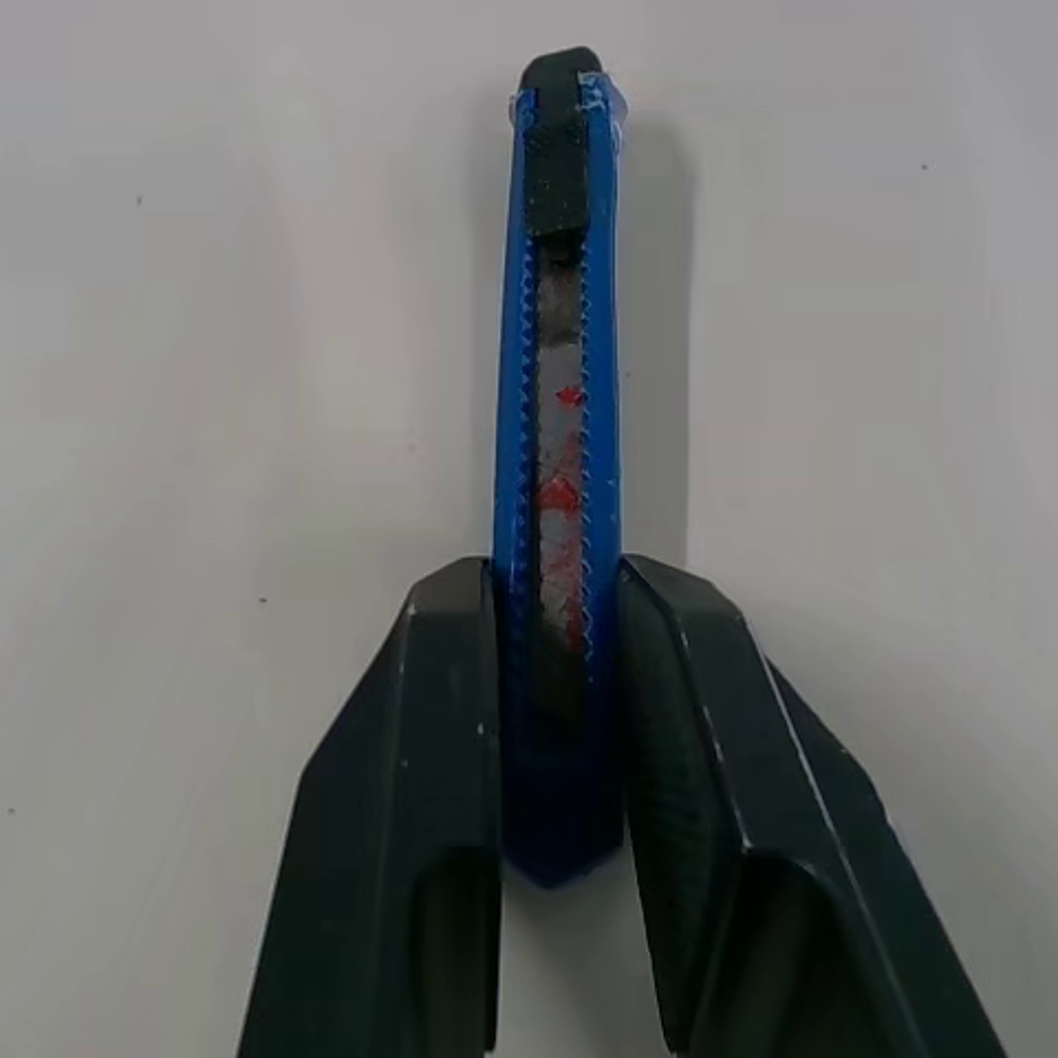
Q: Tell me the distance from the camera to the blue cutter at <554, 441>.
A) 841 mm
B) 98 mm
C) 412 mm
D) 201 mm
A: B
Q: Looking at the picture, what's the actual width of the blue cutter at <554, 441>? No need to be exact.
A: 14 mm.
